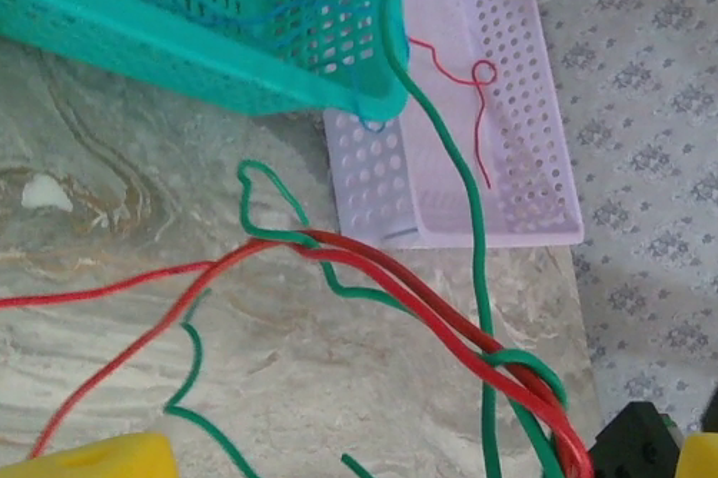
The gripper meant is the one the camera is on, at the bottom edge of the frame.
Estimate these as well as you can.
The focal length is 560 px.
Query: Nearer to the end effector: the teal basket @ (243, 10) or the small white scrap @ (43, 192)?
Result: Checking the small white scrap @ (43, 192) against the teal basket @ (243, 10), the one nearer my gripper is the small white scrap.
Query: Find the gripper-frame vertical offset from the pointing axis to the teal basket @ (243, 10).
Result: In the tool frame, the vertical correction needed to align with the teal basket @ (243, 10) is 5.8 cm up.
